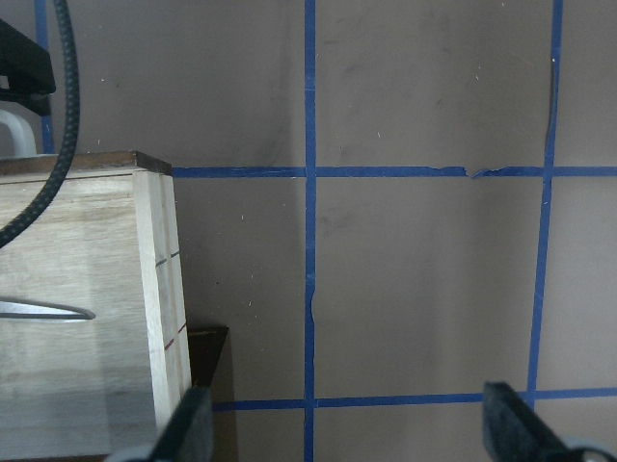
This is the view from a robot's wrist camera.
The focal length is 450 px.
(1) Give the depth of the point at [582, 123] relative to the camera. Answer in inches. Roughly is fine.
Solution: The point at [582, 123] sits about 17 inches away.
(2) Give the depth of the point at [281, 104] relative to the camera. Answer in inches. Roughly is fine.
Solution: The point at [281, 104] sits about 17 inches away.
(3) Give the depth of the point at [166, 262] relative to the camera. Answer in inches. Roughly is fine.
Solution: The point at [166, 262] sits about 12 inches away.
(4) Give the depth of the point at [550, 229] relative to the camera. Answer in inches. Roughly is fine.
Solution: The point at [550, 229] sits about 18 inches away.
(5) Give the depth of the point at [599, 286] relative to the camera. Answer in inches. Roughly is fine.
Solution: The point at [599, 286] sits about 18 inches away.
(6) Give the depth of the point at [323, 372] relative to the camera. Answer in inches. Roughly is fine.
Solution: The point at [323, 372] sits about 18 inches away.
